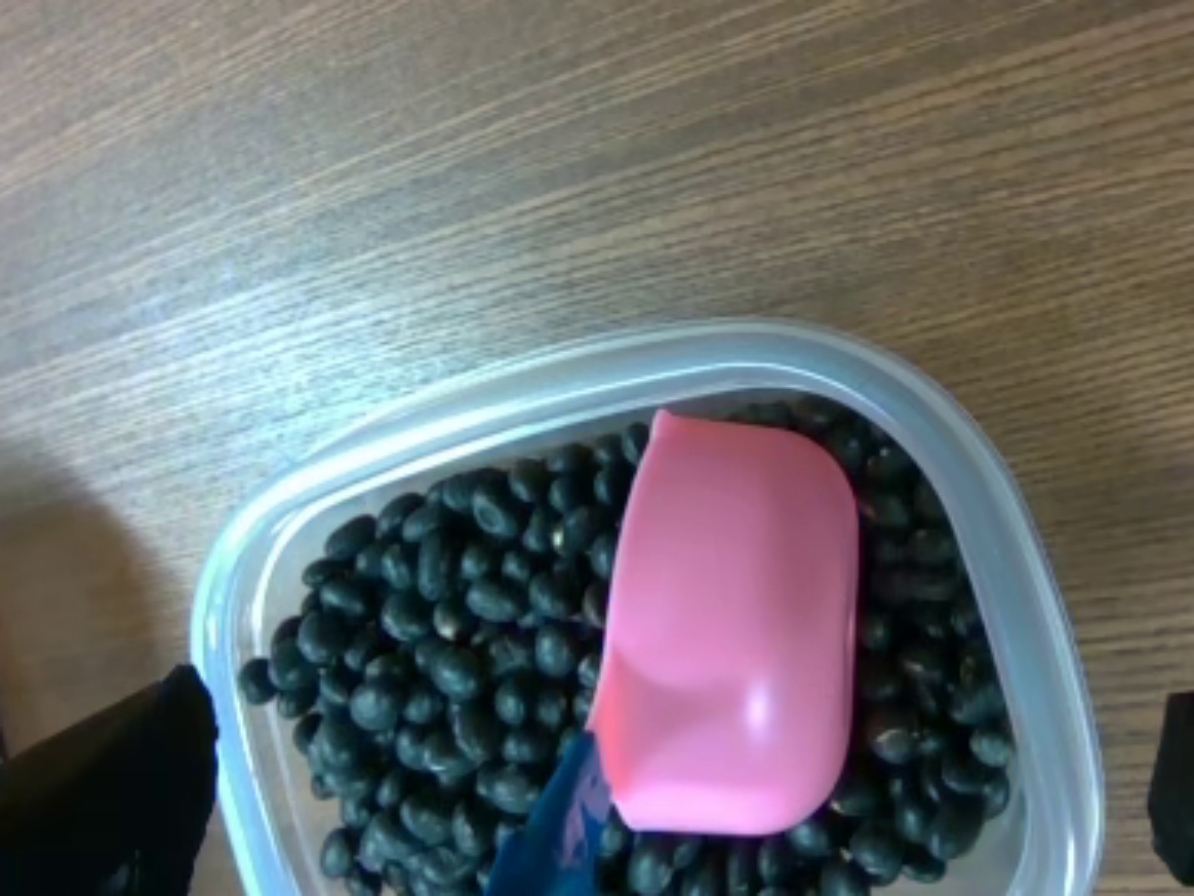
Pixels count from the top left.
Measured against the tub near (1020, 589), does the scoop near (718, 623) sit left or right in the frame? left
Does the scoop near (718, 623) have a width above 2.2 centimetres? yep
